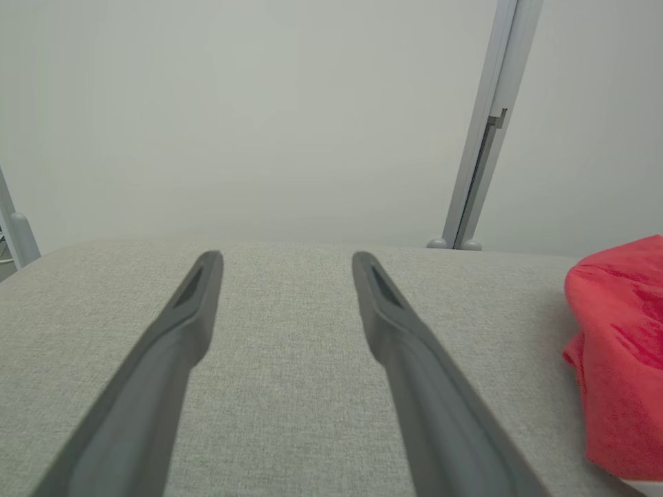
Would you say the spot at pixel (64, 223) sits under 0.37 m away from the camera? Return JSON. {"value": false}
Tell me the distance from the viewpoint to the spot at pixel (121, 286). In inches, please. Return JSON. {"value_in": 12.8}
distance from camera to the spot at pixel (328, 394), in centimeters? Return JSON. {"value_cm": 23.3}
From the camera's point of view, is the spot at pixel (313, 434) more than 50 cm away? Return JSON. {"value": false}
